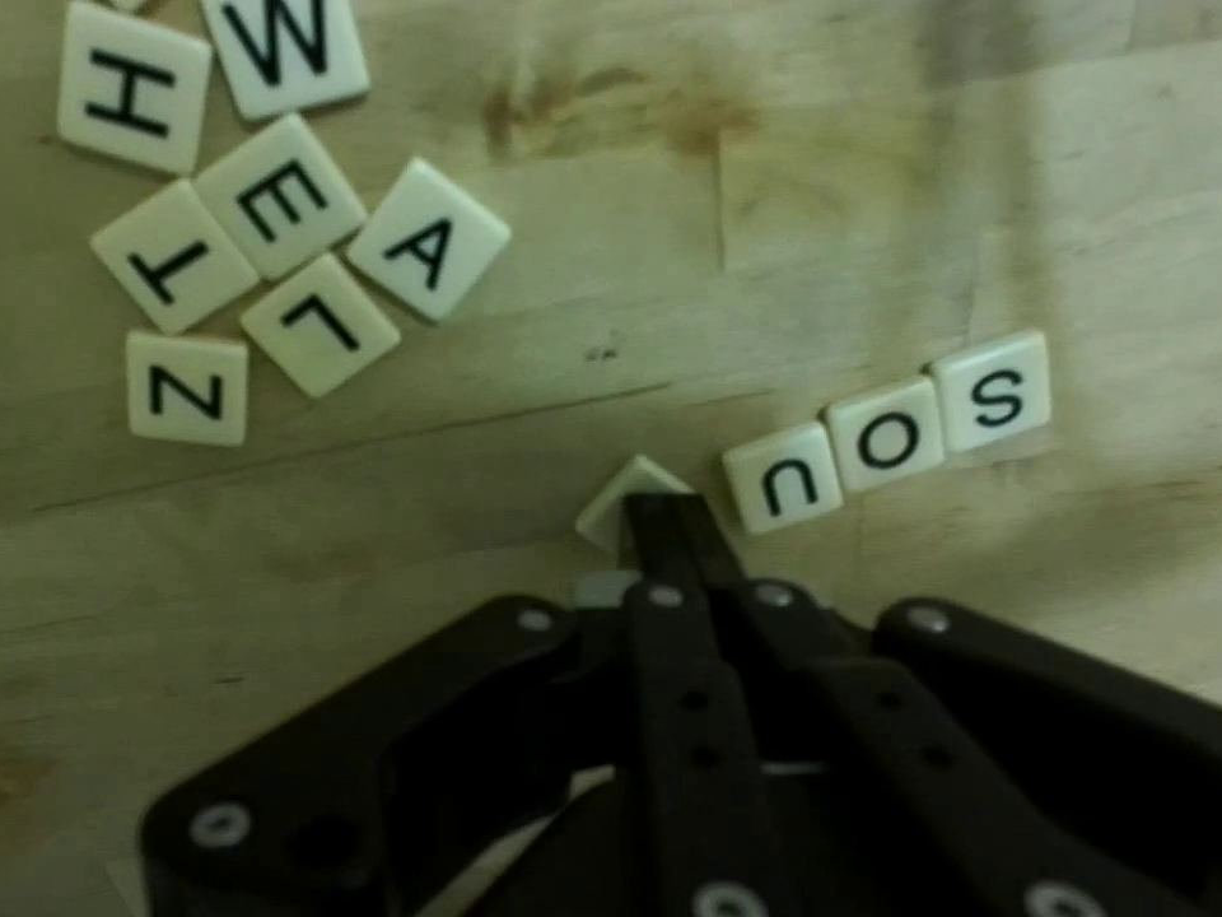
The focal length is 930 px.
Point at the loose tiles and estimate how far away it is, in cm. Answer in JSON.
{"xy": [308, 350], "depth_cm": 15.0}
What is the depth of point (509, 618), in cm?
11.9
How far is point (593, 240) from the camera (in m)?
0.147
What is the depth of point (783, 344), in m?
0.159
